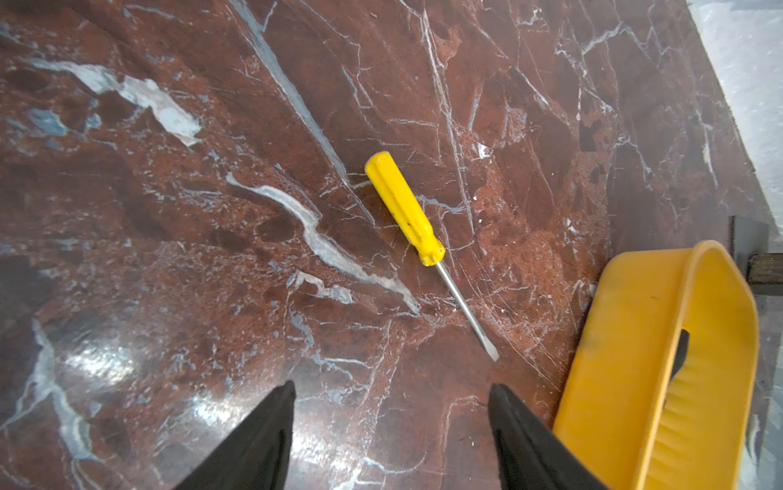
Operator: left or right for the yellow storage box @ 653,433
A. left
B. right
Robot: B
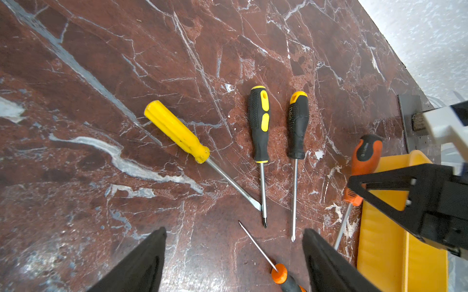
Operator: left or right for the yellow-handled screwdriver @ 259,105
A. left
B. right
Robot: B
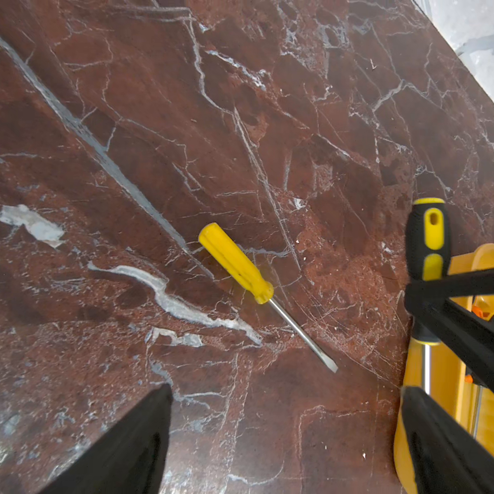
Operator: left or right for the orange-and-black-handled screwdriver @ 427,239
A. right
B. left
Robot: A
